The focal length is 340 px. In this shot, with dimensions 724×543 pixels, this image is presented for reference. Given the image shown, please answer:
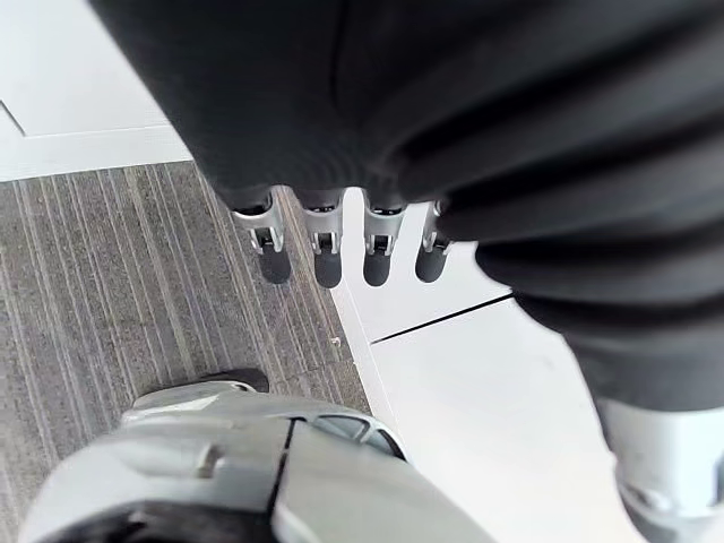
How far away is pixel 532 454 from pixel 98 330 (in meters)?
0.598

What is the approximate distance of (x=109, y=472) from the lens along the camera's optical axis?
0.325 feet

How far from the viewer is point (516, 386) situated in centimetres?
26.3

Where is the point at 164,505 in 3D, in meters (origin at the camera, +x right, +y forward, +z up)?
(-0.054, 0.088, -0.058)

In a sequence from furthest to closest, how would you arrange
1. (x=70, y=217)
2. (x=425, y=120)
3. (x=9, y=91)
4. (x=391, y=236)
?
(x=70, y=217)
(x=9, y=91)
(x=391, y=236)
(x=425, y=120)

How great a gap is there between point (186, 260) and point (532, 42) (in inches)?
24.57

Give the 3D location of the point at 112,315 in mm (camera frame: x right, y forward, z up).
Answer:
(-400, 528, -51)

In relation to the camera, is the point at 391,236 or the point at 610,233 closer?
the point at 610,233

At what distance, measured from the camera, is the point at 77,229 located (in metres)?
0.533

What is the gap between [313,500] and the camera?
89 mm

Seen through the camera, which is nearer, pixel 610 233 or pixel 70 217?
pixel 610 233

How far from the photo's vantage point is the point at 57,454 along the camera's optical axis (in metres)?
0.474

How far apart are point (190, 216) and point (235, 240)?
0.082 metres

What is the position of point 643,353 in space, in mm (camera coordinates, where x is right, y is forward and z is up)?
(54, 68, -14)

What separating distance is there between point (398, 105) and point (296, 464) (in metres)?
0.100

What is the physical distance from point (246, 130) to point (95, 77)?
0.447 m

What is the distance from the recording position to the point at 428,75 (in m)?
0.054

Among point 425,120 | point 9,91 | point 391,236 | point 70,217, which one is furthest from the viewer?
point 70,217

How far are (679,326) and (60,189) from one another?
73.9 centimetres

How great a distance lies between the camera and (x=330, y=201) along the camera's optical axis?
12.1 cm

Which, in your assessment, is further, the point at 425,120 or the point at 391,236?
the point at 391,236

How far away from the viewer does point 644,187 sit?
53 millimetres

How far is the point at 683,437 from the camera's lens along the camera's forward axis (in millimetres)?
78
